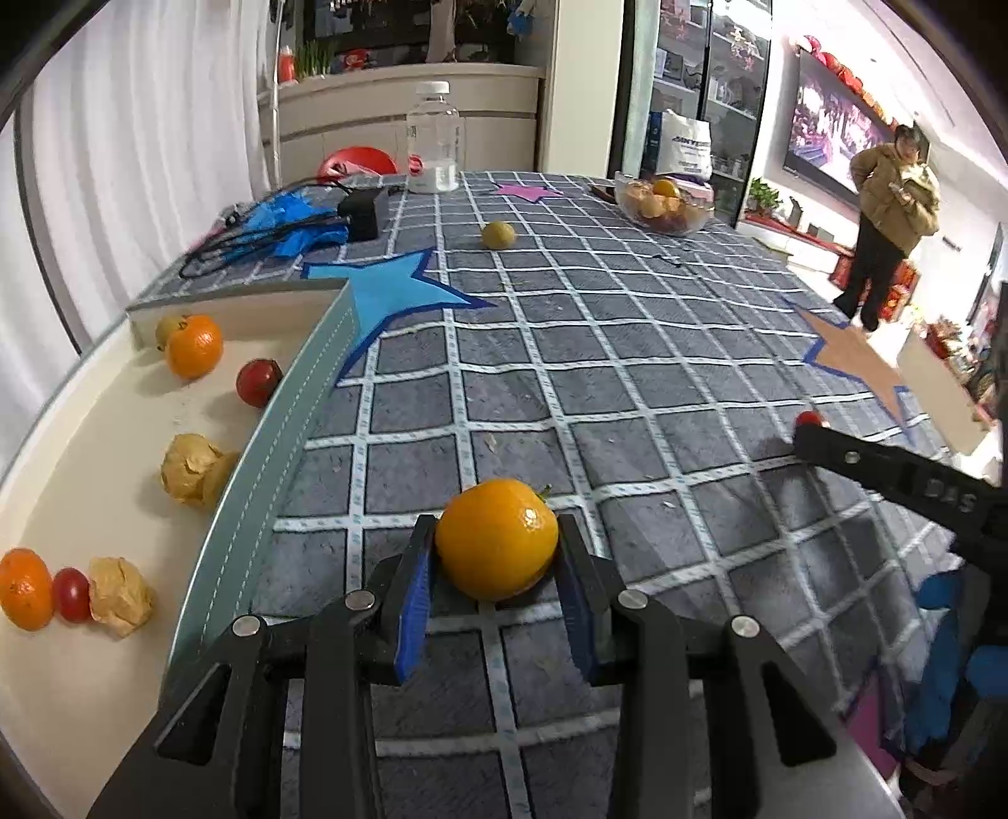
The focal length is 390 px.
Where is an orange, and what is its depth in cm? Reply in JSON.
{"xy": [496, 537], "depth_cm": 9.6}
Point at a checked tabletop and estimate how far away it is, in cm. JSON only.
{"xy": [630, 353], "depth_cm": 20.2}
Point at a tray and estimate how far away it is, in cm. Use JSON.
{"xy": [278, 454], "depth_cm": 12.6}
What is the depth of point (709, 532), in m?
0.130
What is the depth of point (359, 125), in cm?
107.9
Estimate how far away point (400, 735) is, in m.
0.082
